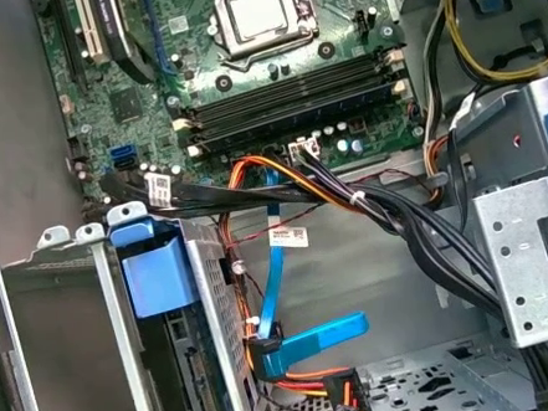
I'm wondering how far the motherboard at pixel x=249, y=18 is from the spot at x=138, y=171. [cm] Best guess: 13.2 centimeters.
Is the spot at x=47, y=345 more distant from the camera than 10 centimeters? yes
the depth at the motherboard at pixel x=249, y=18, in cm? Maybe 35.3 centimeters.
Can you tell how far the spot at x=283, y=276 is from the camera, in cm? It's about 35.7 centimeters away.
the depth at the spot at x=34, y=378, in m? Estimated at 0.235 meters.
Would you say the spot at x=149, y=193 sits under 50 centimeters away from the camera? yes
